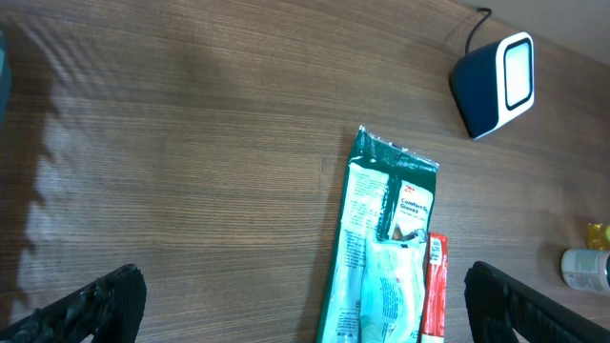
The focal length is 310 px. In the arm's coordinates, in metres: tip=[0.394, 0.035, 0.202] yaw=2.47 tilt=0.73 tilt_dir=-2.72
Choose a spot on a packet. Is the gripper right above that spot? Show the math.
Packet: pixel (391, 175)
Where the gripper would land: (216, 245)
Offset right in the picture ≈ 0.196 m
Offset up in the picture ≈ 0.080 m
Picture right, in the arm's axes = (cos(yaw), sin(yaw)) = (cos(2.47), sin(2.47)) = (-0.783, 0.622)
Picture up, in the arm's axes = (-sin(yaw), cos(yaw)) = (-0.622, -0.783)
Move = offset right · picture right + offset up · picture up = 0.196 · (-0.783, 0.622) + 0.080 · (-0.622, -0.783) = (-0.203, 0.059) m
Target = tip + move = (0.394, 0.035) + (-0.203, 0.059) = (0.191, 0.094) m
Distance to move = √((-0.203)² + 0.059²) = 0.211 m
Lined up (within 0.02 m)? 0.211 ≥ 0.02, so no
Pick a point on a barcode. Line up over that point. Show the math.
Barcode: pixel (435, 242)
Where the gripper would land: (216, 245)
Offset right in the picture ≈ 0.268 m
Offset up in the picture ≈ 0.001 m
Picture right, in the arm's axes = (cos(yaw), sin(yaw)) = (cos(2.47), sin(2.47)) = (-0.783, 0.622)
Picture up, in the arm's axes = (-sin(yaw), cos(yaw)) = (-0.622, -0.783)
Move = offset right · picture right + offset up · picture up = 0.268 · (-0.783, 0.622) + 0.001 · (-0.622, -0.783) = (-0.210, 0.166) m
Target = tip + move = (0.394, 0.035) + (-0.210, 0.166) = (0.184, 0.201) m
Distance to move = √((-0.210)² + 0.166²) = 0.268 m
Lined up before moving (within 0.02 m)? 0.268 ≥ 0.02, so no
